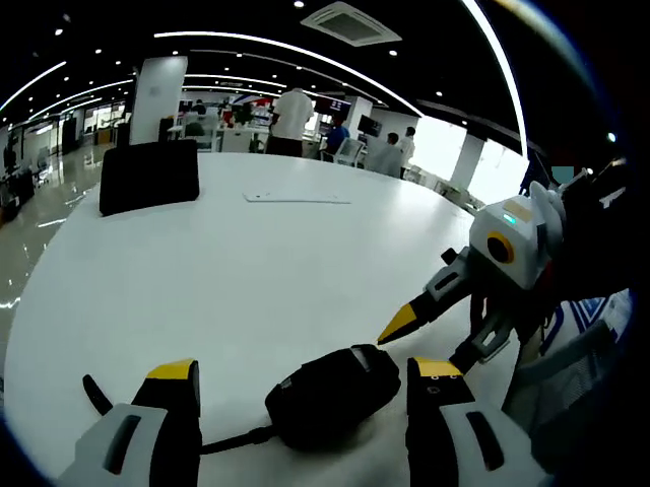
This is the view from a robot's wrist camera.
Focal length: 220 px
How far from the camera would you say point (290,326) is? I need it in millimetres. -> 216
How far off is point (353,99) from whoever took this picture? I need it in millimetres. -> 5163
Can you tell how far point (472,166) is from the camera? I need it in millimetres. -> 4048
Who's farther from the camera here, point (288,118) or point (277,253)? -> point (288,118)
